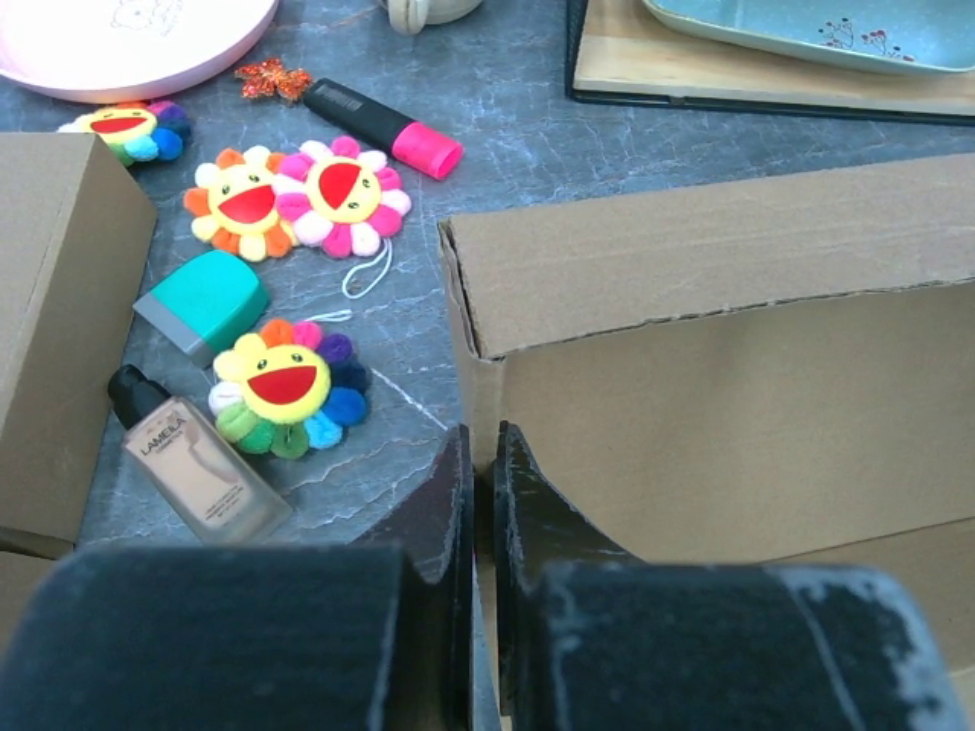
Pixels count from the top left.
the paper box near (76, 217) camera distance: 26 cm
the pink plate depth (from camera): 38 cm
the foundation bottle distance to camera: 24 cm
